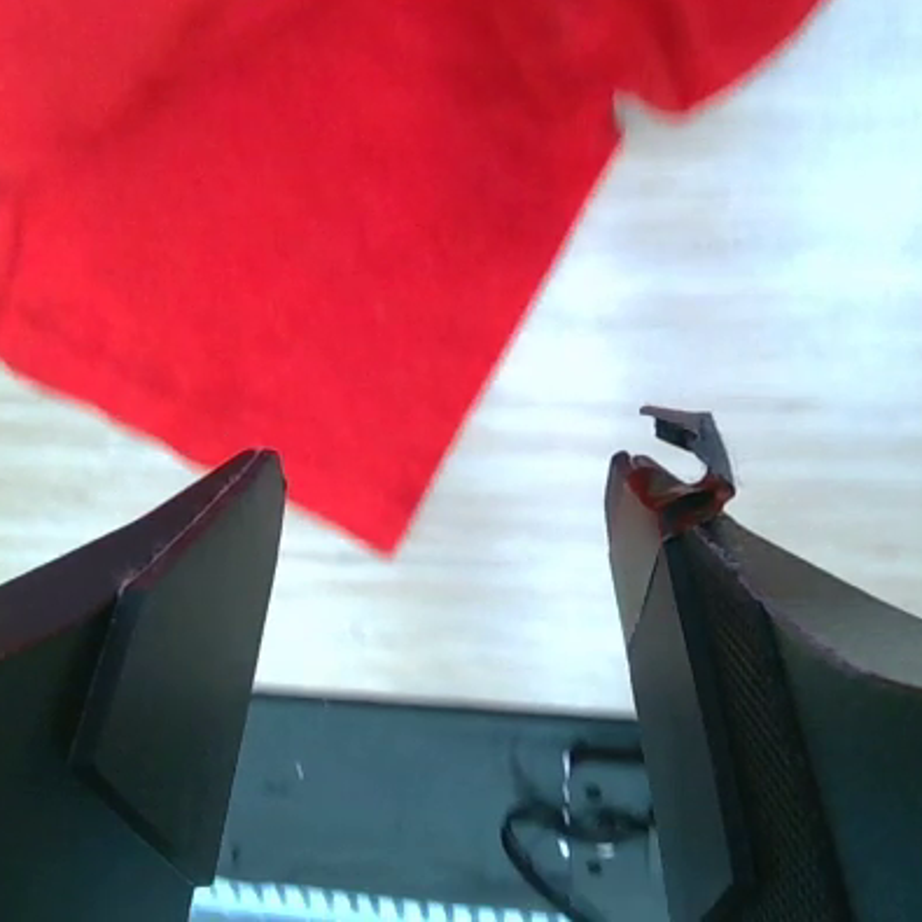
Must the end effector translate rightward to align with the red cloth seen at (278, 64)?
(A) Yes
(B) No
B
What forward distance along the approach axis separates the fingertips from the red cloth seen at (278, 64)?
(A) 4.2 cm
(B) 14.8 cm
(C) 28.0 cm
(D) 7.9 cm
B
